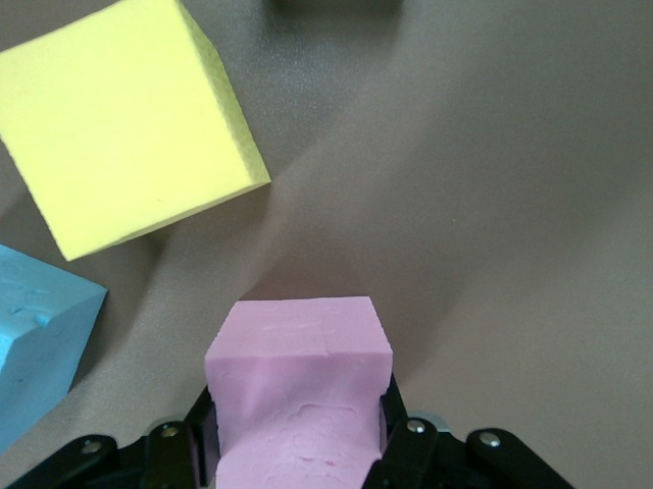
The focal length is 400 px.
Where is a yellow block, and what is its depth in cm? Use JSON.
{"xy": [126, 132], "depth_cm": 11.3}
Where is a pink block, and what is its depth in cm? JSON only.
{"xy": [298, 369], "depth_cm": 12.8}
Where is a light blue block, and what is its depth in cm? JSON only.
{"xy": [48, 305], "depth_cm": 14.8}
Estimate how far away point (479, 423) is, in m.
0.200
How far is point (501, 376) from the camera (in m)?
0.196
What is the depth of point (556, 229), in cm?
18.5
